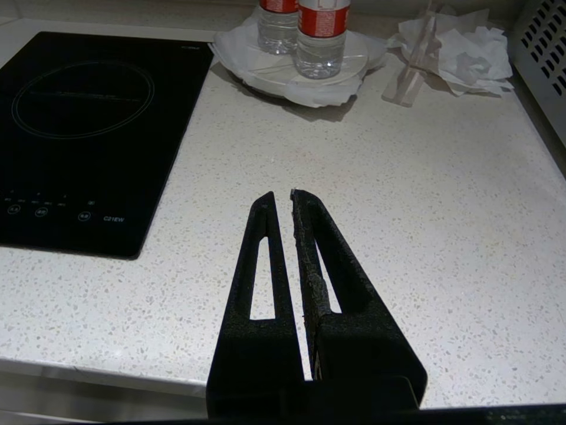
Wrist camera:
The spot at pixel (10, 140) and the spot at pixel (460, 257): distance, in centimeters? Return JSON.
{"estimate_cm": 52.4}

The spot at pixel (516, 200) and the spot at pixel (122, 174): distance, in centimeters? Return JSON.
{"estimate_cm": 44.0}

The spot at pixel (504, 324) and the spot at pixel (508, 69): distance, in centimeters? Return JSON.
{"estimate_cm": 40.9}

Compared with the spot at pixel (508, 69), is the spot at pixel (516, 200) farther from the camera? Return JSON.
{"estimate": false}

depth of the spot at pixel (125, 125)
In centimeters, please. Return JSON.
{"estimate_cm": 47.3}

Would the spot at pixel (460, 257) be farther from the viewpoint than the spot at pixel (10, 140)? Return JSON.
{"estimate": false}

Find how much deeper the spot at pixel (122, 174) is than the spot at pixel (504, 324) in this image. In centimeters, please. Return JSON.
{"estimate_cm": 8.0}

